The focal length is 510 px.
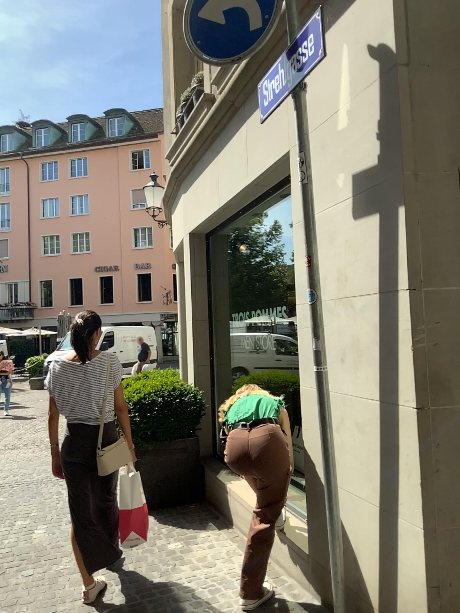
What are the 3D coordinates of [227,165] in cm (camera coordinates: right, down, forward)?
(-3, -108, 395)

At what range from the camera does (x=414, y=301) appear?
201 centimetres

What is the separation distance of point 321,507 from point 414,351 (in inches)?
44.7

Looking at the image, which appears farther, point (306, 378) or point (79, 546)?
point (79, 546)

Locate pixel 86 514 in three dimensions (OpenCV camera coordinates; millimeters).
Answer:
(-857, 1245, 3014)

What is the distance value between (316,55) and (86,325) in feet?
6.45

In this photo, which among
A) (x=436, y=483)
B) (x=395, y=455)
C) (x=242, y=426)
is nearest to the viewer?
(x=436, y=483)

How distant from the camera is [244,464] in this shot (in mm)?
2672

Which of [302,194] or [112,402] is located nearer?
[302,194]

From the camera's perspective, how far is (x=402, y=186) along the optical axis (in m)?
2.04

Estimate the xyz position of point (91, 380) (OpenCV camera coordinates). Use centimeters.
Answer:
(-85, 46, 308)

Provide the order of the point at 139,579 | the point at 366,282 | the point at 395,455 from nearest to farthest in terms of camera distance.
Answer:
the point at 395,455 < the point at 366,282 < the point at 139,579

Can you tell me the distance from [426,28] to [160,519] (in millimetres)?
3889

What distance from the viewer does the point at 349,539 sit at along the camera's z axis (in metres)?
2.42

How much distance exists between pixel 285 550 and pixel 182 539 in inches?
36.5

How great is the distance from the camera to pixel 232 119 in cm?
381

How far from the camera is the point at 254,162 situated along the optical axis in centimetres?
348

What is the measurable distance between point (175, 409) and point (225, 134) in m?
2.43

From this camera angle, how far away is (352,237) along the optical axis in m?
2.35

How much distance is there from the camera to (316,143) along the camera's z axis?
2471 mm

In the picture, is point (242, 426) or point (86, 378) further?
point (86, 378)

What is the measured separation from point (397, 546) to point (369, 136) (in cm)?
173

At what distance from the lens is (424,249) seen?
2002 millimetres
